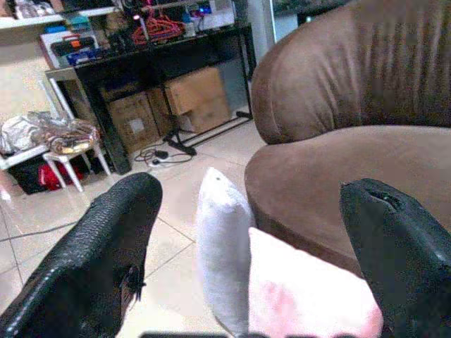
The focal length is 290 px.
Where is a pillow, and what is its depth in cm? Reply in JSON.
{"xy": [224, 220], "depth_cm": 64.4}
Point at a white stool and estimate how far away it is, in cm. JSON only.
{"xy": [51, 156], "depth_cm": 169.2}
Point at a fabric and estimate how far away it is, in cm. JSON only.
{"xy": [293, 179], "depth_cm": 63.3}
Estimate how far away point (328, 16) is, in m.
0.84
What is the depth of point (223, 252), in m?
0.67
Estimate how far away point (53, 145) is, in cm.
161.0
